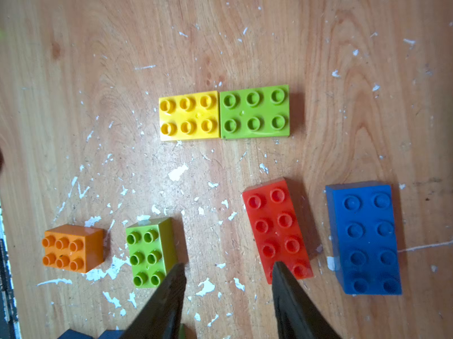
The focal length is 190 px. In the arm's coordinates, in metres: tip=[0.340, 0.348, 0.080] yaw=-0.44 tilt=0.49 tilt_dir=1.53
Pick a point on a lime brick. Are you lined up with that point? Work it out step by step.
Lime brick: pixel (254, 111)
Where the gripper would land: (245, 230)
Error right in the picture ≈ 0.007 m
Error up in the picture ≈ 0.085 m
Picture right, in the arm's axes = (cos(yaw), sin(yaw)) = (cos(-0.44), sin(-0.44)) = (0.905, -0.426)
Picture up, in the arm's axes = (-sin(yaw), cos(yaw)) = (0.426, 0.905)
Move = error right × picture right + error up × picture up = 0.007 × (0.905, -0.426) + 0.085 × (0.426, 0.905) = (0.043, 0.074) m
Goal = tip + move = (0.340, 0.348) + (0.043, 0.074) = (0.383, 0.422) m
Distance to move = √(0.043² + 0.074²) = 0.086 m
Lined up (within 0.02 m)? 0.086 ≥ 0.02, so no
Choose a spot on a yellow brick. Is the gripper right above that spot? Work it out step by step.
Yellow brick: pixel (188, 115)
Where the gripper would land: (245, 230)
Error right in the picture ≈ -0.042 m
Error up in the picture ≈ 0.084 m
Picture right, in the arm's axes = (cos(yaw), sin(yaw)) = (cos(-0.44), sin(-0.44)) = (0.905, -0.426)
Picture up, in the arm's axes = (-sin(yaw), cos(yaw)) = (0.426, 0.905)
Move = error right × picture right + error up × picture up = -0.042 × (0.905, -0.426) + 0.084 × (0.426, 0.905) = (-0.002, 0.094) m
Goal = tip + move = (0.340, 0.348) + (-0.002, 0.094) = (0.338, 0.442) m
Distance to move = √((-0.002)² + 0.094²) = 0.094 m
Lined up (within 0.02 m)? 0.094 ≥ 0.02, so no
